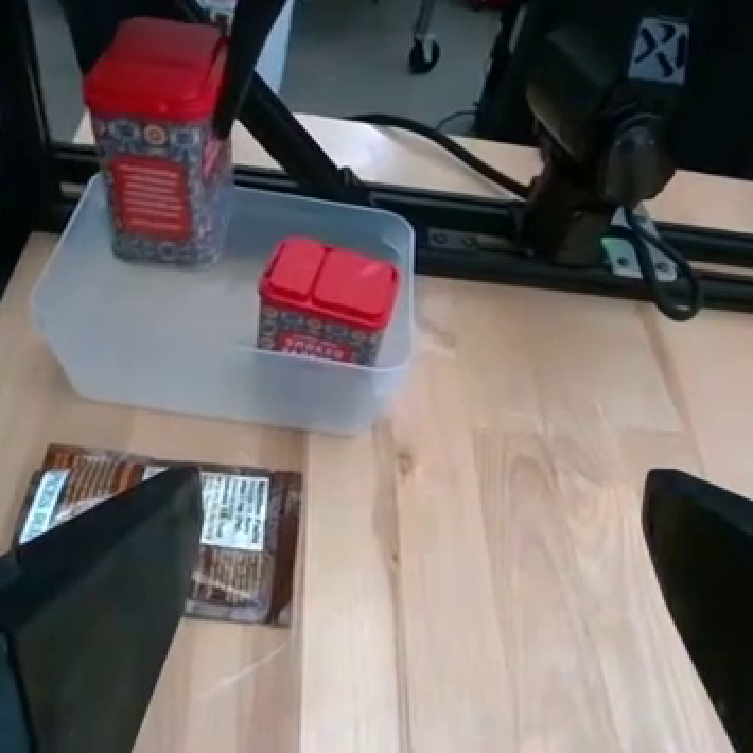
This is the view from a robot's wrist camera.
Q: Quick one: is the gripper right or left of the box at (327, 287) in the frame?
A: Right.
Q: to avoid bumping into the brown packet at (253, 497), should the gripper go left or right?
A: Right.
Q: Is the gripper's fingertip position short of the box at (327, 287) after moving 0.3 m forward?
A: No.
